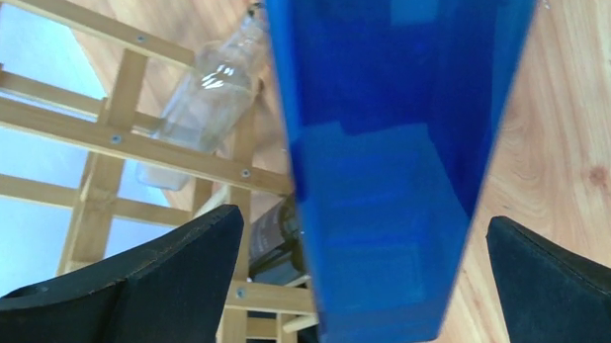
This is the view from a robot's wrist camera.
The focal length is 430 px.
Does the end effector have to travel left to line up with the bottle at <214, 95>? Answer in JSON. -> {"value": true}
Along the approach axis, how far is the bottle at <214, 95> ahead of the jaws? Measure in cm. Round it. Answer in JSON. -> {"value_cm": 20}
